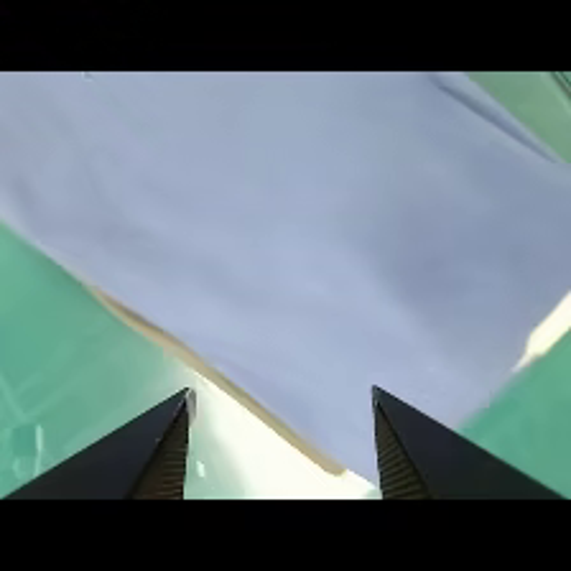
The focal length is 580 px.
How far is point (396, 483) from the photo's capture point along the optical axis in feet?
0.489

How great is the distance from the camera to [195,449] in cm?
42.7

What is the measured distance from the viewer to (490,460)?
0.407 feet

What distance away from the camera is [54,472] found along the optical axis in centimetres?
11.2

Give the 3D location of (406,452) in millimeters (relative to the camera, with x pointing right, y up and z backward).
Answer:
(38, -33, -141)

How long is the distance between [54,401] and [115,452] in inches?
13.44

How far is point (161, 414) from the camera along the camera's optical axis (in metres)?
0.145

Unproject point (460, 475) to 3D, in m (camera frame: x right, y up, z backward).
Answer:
(0.043, -0.032, -0.117)

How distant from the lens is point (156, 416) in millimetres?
143

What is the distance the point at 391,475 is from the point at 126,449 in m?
0.072

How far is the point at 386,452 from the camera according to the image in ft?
0.525

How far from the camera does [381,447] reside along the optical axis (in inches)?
6.47

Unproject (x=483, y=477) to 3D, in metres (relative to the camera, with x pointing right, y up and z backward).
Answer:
(0.046, -0.032, -0.115)

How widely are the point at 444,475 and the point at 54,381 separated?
36.7 centimetres

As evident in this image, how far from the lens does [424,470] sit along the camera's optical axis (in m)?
0.131
